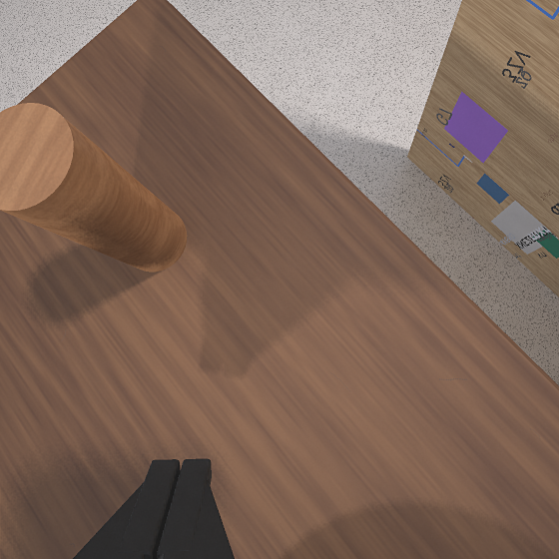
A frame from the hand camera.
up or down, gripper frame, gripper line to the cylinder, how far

Go 9.6 cm up.

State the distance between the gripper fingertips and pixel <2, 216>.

Around 16.0 cm, I'd say.

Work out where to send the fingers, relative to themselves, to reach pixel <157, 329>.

I'd say 2.0 cm to the left, 3.1 cm up and 5.4 cm forward.

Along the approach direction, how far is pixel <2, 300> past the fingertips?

7.3 cm in the pointing direction.

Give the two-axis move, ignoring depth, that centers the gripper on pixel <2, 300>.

Just 9.9 cm to the left and 3.9 cm up.

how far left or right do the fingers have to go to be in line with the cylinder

Maybe 2.2 cm to the left.

